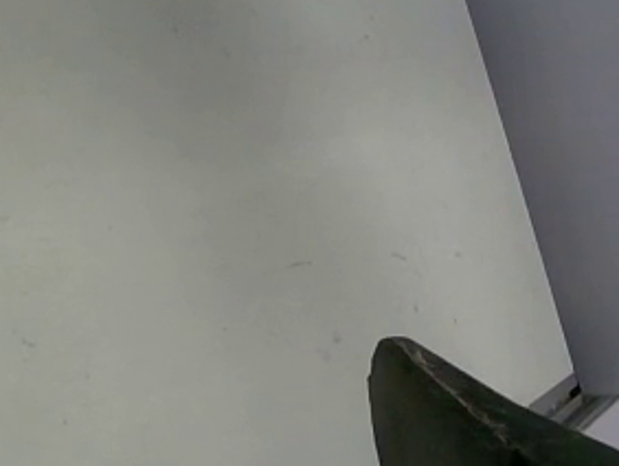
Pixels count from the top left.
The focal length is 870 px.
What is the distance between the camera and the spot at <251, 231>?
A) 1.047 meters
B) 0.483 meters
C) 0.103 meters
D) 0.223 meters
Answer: B) 0.483 meters
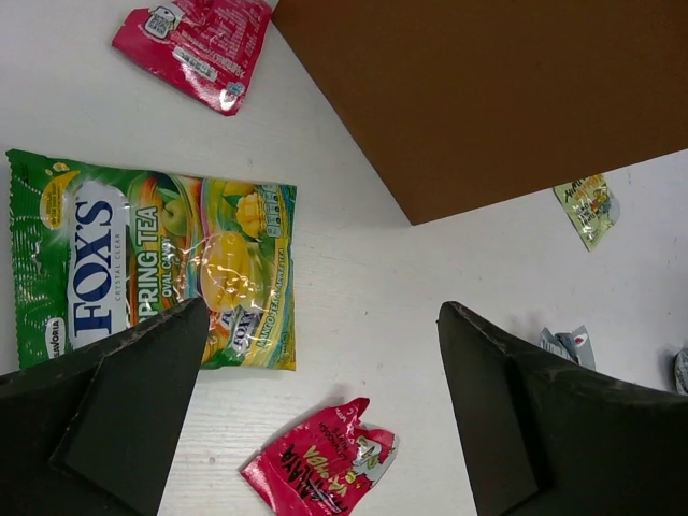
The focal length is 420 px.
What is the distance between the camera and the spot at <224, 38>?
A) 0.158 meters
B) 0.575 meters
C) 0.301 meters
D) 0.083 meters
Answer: C) 0.301 meters
